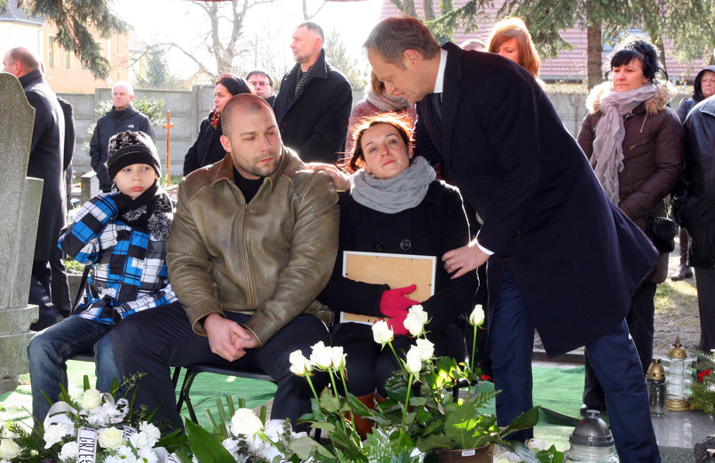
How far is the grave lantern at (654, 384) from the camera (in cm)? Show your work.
Edge pixels: (654, 359), (657, 415)
Actual span ≈ 29.7 cm
Apparent span = √((657 − 654)² + (415 − 359)²) = 56 px
Focal length ≈ 800 px
Distance = focal length × actual span / apparent span = 800 × 29.7 / 56 = 424.3 cm
